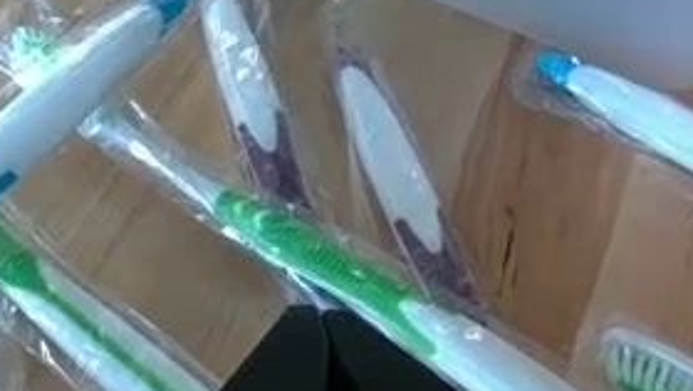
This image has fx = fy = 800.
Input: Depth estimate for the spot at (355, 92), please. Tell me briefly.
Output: 8.8 inches.
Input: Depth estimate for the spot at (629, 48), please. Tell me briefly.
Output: 9.5 inches.
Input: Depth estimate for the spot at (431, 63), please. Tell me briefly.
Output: 9.5 inches.
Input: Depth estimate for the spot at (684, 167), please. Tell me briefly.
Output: 9.2 inches.
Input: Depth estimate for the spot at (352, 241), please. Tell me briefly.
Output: 7.7 inches.
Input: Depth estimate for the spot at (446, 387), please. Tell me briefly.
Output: 3.2 inches.
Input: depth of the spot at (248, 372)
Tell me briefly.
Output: I'd estimate 3.3 inches.
